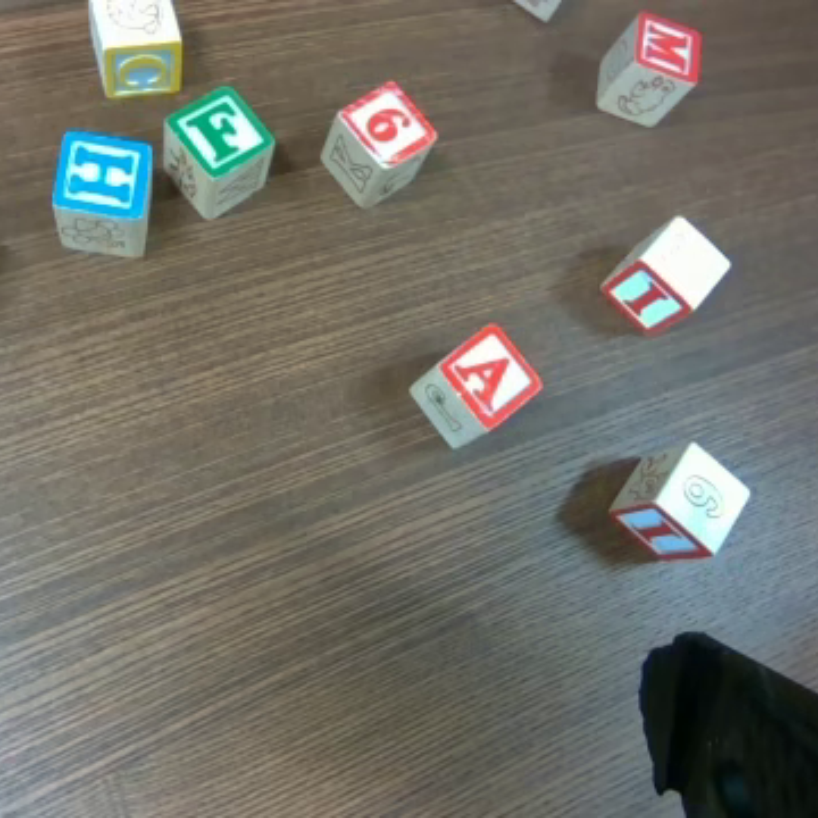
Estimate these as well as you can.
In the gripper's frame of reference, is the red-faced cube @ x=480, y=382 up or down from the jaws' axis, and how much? 3.1 cm down.
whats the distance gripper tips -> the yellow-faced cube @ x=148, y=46 24.5 cm.
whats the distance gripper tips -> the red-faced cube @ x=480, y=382 17.6 cm.
